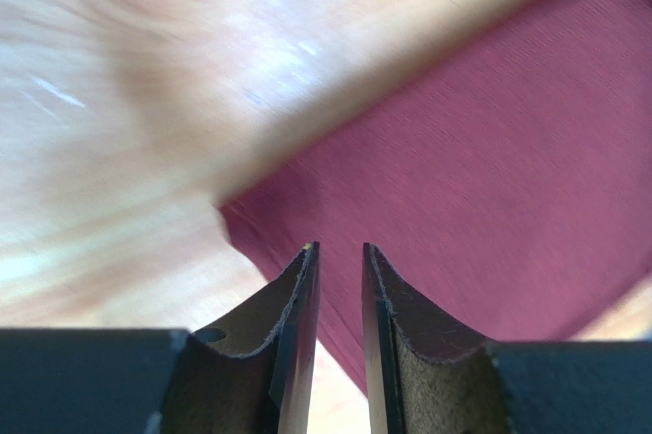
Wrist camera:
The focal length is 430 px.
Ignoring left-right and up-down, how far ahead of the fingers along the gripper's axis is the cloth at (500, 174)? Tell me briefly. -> Around 7.0 cm to go.
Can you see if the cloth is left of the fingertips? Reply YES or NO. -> NO
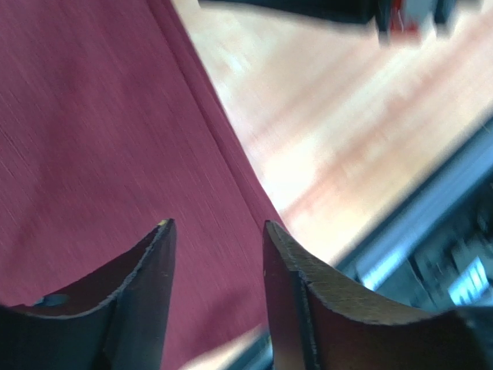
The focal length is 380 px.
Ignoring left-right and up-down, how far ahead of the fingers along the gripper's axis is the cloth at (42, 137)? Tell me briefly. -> Around 5.6 cm to go.
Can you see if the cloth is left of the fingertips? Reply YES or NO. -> YES
